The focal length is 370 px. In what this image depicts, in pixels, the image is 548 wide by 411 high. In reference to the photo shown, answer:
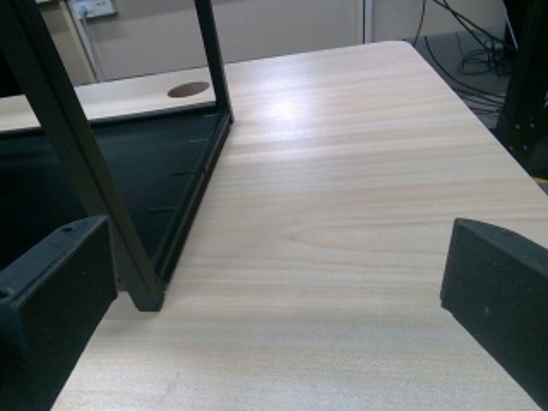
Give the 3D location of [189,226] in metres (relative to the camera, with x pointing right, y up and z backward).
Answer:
(-0.026, -0.007, -0.113)

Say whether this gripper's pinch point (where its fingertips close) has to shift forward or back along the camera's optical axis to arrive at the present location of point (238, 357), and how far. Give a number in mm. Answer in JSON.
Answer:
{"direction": "back", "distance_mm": 37}

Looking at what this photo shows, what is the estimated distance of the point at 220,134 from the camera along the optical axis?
0.516ft

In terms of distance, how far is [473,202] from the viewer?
11.1cm

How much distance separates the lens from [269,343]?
0.256 feet

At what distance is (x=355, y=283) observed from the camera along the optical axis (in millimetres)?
90

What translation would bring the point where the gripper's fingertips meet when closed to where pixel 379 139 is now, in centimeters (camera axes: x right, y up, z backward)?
(4.2, 3.2, -3.7)

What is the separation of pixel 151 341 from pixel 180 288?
0.052 feet

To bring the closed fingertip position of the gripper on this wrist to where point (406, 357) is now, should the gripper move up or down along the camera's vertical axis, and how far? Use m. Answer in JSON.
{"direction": "down", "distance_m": 0.023}

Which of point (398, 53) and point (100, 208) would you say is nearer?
point (100, 208)

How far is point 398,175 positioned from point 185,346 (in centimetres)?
8.7

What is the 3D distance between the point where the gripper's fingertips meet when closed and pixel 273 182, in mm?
23

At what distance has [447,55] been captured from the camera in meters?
0.882

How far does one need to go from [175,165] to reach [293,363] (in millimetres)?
100

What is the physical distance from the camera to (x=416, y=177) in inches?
4.92

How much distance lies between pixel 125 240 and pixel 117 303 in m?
0.025

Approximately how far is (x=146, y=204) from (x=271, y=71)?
15.6 centimetres

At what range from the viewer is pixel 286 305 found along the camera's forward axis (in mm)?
86

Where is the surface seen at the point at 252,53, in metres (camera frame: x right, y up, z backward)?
(-0.054, 0.372, -0.911)

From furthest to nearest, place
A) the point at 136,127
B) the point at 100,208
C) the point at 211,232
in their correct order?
the point at 136,127 > the point at 211,232 > the point at 100,208

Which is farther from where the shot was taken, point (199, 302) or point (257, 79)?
point (257, 79)

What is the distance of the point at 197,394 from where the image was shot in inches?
2.75

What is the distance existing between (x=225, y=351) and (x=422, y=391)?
38 mm

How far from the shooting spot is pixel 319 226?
0.108 meters

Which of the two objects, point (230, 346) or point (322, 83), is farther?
point (322, 83)

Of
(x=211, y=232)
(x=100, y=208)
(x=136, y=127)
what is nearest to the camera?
(x=100, y=208)

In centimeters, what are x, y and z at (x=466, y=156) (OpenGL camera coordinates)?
(6.5, 1.7, -13.2)
